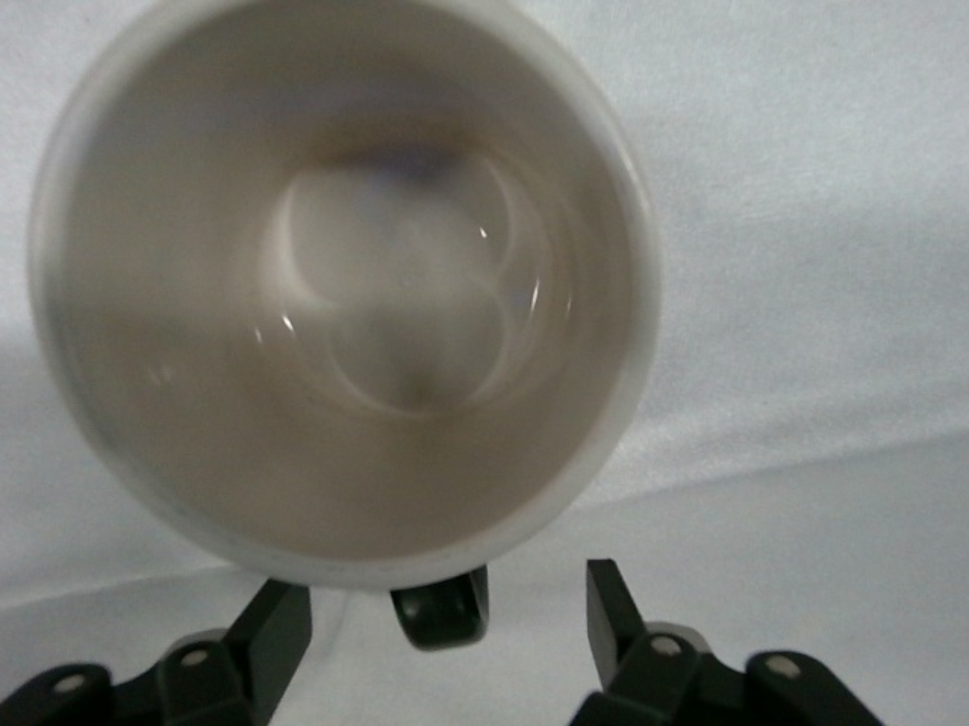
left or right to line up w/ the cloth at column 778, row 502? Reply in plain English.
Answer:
The cloth at column 778, row 502? right.
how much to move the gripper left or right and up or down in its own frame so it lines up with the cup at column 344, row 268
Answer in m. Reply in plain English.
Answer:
You'd move 0.030 m left and 0.086 m up.
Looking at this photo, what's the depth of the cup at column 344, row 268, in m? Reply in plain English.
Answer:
About 0.167 m from the camera.
